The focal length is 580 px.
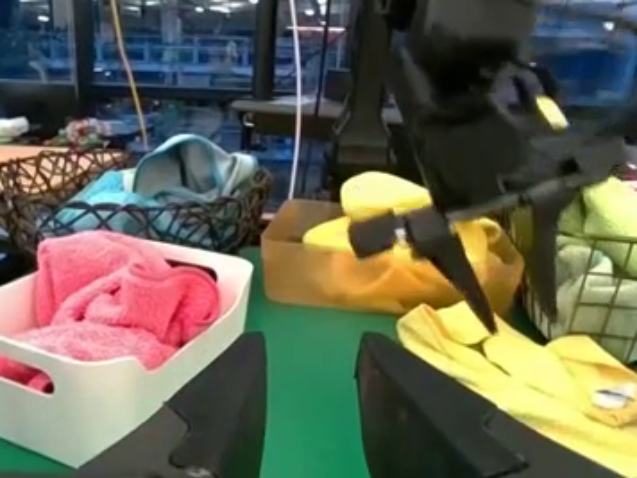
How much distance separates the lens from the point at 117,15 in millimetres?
3151

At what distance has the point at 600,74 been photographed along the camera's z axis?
330.4 centimetres

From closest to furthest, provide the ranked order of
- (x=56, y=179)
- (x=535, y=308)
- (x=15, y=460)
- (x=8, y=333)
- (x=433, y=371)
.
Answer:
(x=433, y=371) < (x=15, y=460) < (x=8, y=333) < (x=535, y=308) < (x=56, y=179)

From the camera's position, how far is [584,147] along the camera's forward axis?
38.3 centimetres

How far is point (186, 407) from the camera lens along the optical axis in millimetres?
73

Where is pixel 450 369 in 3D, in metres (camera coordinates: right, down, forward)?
(0.102, 0.103, 0.465)

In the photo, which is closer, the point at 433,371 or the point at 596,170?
the point at 433,371

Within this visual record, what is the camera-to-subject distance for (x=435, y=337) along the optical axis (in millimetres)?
494

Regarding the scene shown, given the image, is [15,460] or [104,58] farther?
[104,58]

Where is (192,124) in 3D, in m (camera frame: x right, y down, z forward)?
(-0.750, -0.674, 3.389)

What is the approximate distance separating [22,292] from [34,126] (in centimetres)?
209.6

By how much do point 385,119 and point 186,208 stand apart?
0.31m

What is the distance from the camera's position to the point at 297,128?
1.17 metres

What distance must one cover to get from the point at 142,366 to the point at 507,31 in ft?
0.92

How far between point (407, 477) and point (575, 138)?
0.35m

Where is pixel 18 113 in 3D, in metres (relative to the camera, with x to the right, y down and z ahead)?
(-1.227, -0.514, 2.266)

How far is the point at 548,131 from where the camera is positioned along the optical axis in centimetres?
38.6

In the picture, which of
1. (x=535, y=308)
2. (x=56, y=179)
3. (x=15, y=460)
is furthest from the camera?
(x=56, y=179)

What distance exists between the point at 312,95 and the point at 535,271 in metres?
0.97

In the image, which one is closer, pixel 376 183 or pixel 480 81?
pixel 480 81

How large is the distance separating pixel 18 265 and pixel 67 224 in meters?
0.16

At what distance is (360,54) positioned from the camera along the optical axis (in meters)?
0.69

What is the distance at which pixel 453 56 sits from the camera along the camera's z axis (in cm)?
35.8
